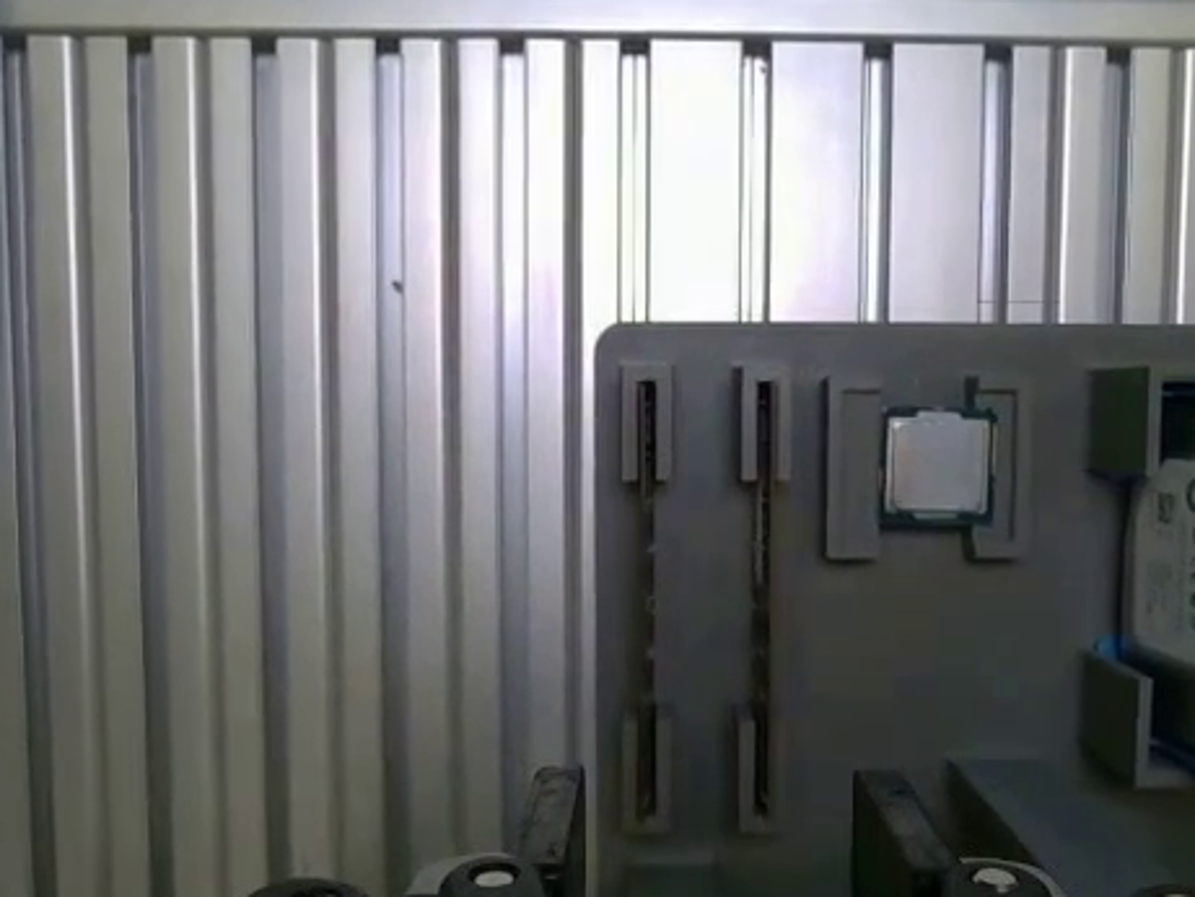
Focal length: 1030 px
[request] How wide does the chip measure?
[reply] 33 millimetres.
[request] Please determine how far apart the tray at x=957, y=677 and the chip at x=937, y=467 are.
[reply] 72 millimetres.
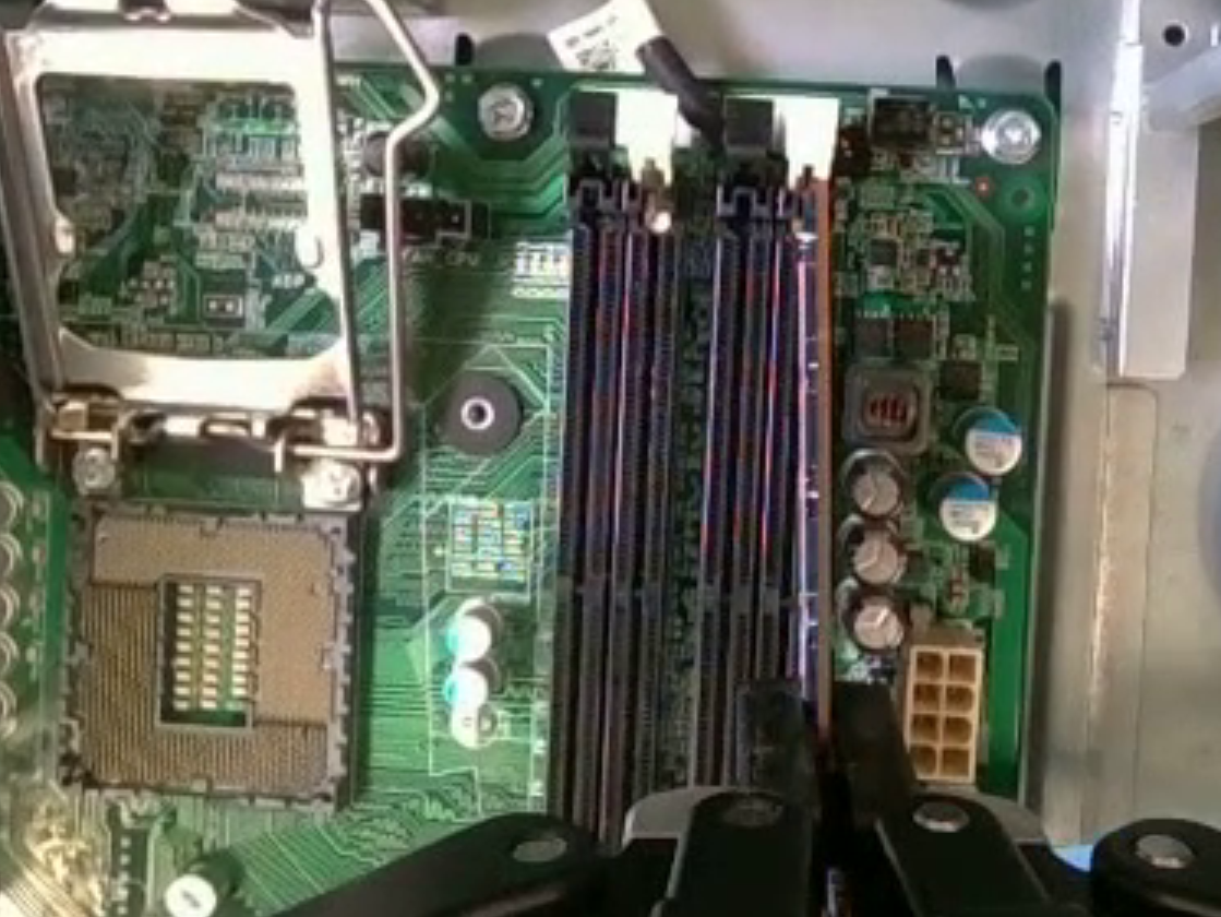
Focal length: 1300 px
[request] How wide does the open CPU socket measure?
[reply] 40 millimetres.
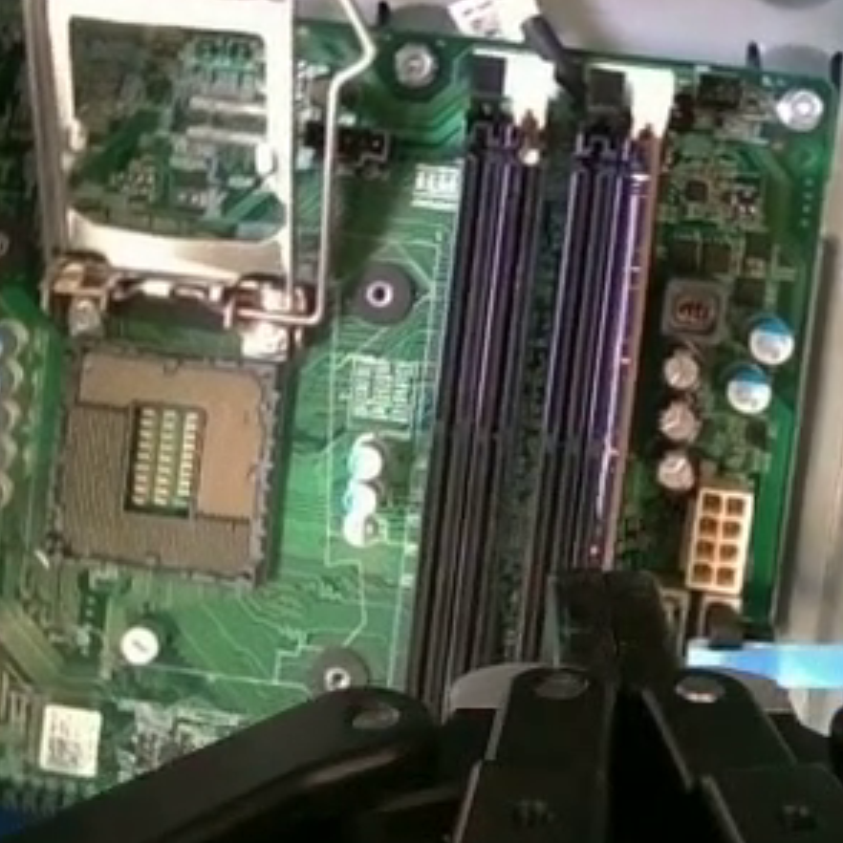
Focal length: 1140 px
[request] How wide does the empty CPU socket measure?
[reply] 40 millimetres.
